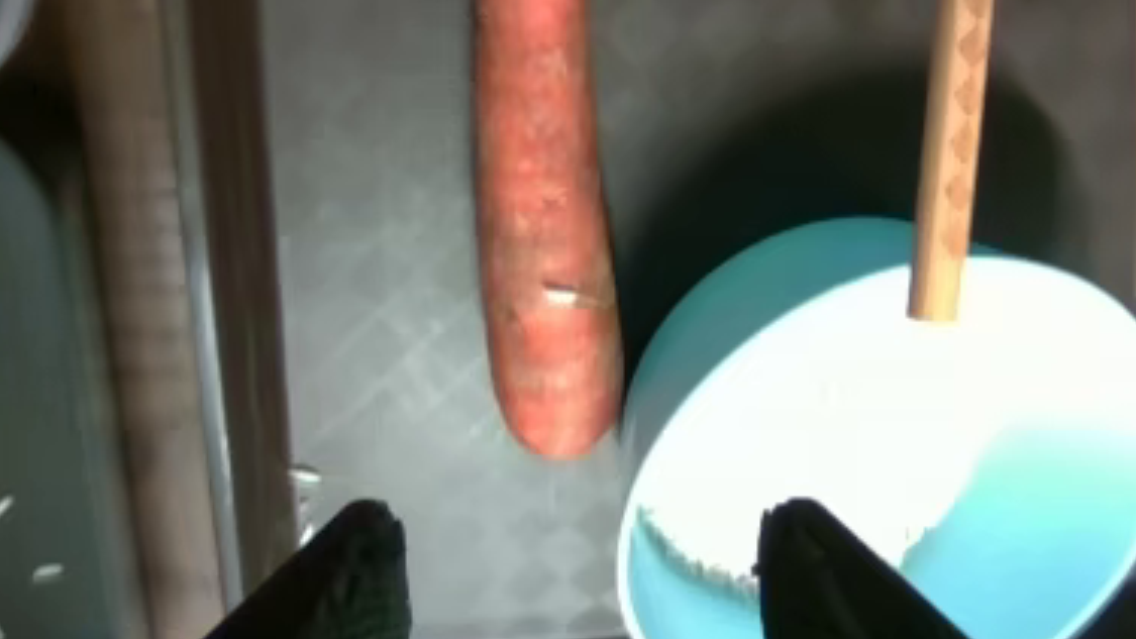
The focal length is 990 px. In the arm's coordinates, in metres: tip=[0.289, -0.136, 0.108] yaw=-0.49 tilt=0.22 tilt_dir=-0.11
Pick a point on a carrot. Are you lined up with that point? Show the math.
Carrot: pixel (537, 183)
Where the gripper would land: (456, 161)
Offset right in the image ≈ 0.013 m
Offset up in the image ≈ 0.003 m
Image right, in the arm's axes = (cos(yaw), sin(yaw)) = (cos(-0.49), sin(-0.49)) = (0.882, -0.471)
Image up, in the arm's axes = (-sin(yaw), cos(yaw)) = (0.471, 0.882)
Move = offset right × image right + offset up × image up = 0.013 × (0.882, -0.471) + 0.003 × (0.471, 0.882) = (0.013, -0.003) m
Goal = tip + move = (0.289, -0.136) + (0.013, -0.003) = (0.302, -0.139) m
Length of the move = √(0.013² + (-0.003)²) = 0.013 m
Lined up (within 0.02 m)? 0.013 < 0.02, so yes
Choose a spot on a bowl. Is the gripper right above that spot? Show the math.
Bowl: pixel (1046, 355)
Where the gripper would land: (456, 161)
Offset right in the image ≈ 0.126 m
Offset up in the image ≈ -0.044 m
Image right, in the arm's axes = (cos(yaw), sin(yaw)) = (cos(-0.49), sin(-0.49)) = (0.882, -0.471)
Image up, in the arm's axes = (-sin(yaw), cos(yaw)) = (0.471, 0.882)
Move = offset right × image right + offset up × image up = 0.126 × (0.882, -0.471) + (-0.044) × (0.471, 0.882) = (0.090, -0.098) m
Goal = tip + move = (0.289, -0.136) + (0.090, -0.098) = (0.379, -0.234) m
Length of the move = √(0.090² + (-0.098)²) = 0.133 m
Lined up (within 0.02 m)? 0.133 ≥ 0.02, so no
